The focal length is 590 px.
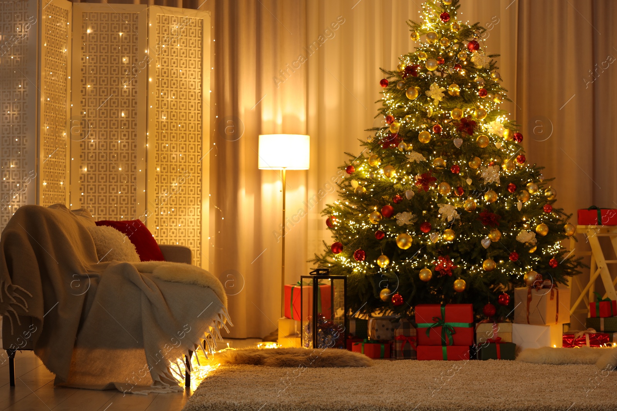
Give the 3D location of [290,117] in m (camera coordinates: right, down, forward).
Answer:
(-0.15, -0.72, 4.78)

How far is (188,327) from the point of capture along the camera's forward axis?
279cm

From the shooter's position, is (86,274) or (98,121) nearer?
(86,274)

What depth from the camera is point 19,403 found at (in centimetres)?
256

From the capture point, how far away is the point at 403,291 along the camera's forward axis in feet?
12.2

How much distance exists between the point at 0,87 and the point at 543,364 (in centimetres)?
391

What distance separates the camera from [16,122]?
4031 millimetres

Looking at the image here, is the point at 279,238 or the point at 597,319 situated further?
the point at 279,238

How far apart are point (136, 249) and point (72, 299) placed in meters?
0.79

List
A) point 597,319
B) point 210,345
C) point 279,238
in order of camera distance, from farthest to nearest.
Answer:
point 279,238, point 597,319, point 210,345

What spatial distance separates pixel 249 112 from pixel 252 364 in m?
2.23

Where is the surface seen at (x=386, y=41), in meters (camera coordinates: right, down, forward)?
(0.66, -1.38, 4.91)

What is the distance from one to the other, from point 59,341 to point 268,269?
2151mm

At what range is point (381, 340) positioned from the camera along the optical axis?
3.64 meters

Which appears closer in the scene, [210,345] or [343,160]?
[210,345]

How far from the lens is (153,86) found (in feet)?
14.4

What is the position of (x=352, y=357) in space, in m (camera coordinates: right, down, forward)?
(0.24, 0.83, 3.19)

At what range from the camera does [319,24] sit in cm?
496

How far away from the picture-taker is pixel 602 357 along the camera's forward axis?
307cm

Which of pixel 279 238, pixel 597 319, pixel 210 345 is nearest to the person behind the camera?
pixel 210 345

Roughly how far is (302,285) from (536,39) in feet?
9.71

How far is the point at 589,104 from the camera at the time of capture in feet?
15.7

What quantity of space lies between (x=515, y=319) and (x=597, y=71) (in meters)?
2.43
